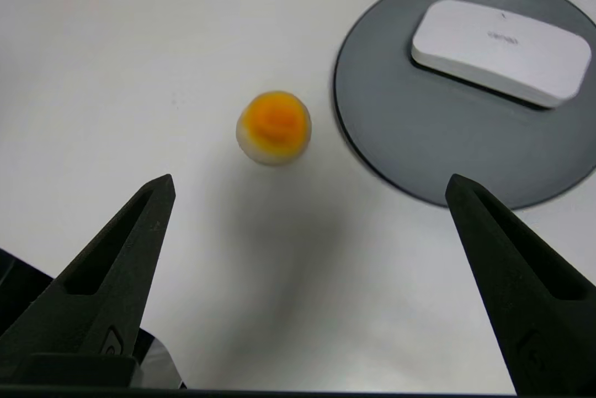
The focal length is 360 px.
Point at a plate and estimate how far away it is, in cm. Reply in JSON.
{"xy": [435, 143], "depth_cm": 31.2}
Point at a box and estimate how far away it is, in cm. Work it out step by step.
Pixel: (501, 50)
Opposite edges: (420, 22), (584, 78)
Size in the image = √((584 - 420)² + (78 - 22)²) = 173 px
Actual size ≈ 13.8 cm
Distance from the camera = focal length × actual size / size in the image = 360 × 13.8 / 173 = 28.7 cm
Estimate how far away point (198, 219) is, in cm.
31.8
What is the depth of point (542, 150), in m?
0.296
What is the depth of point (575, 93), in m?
0.288
